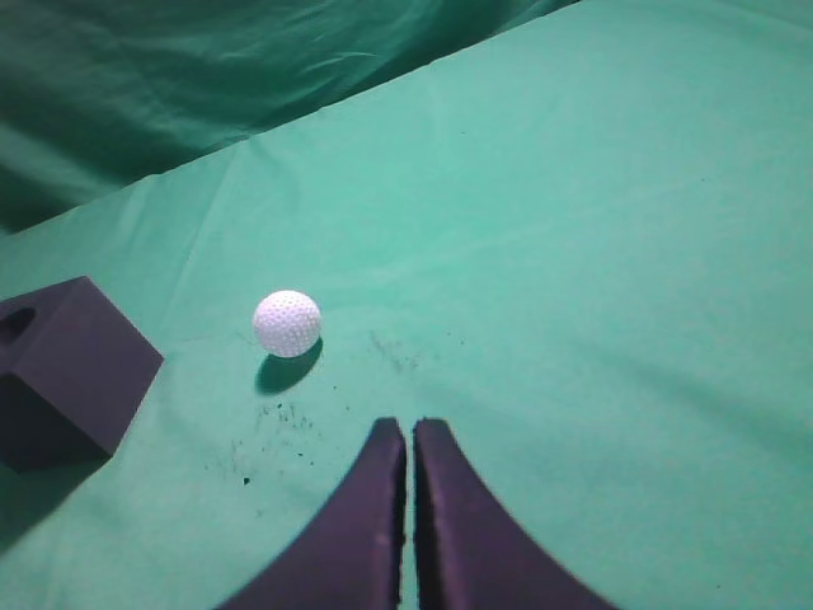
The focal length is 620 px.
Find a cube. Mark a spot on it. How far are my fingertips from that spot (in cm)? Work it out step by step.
Where the fingertips would meet: pixel (403, 412), depth ~ 12.1 cm
Cube: pixel (70, 369), depth ~ 36.2 cm
Forward = object depth - fingertip depth = 36.2 - 12.1 = 24.1 cm
Right of the fingertips ~ -19.4 cm
Down from the fingertips ~ 2.5 cm
Straight-line distance = sqrt(forward**2 + right**2 + down**2) = sqrt(24.1**2 + (-19.4)**2 + 2.5**2) = 31.0 cm
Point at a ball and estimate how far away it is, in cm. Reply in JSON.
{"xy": [288, 324], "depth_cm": 35.0}
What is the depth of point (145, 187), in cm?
72.5
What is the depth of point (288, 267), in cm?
45.5
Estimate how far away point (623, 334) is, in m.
0.28
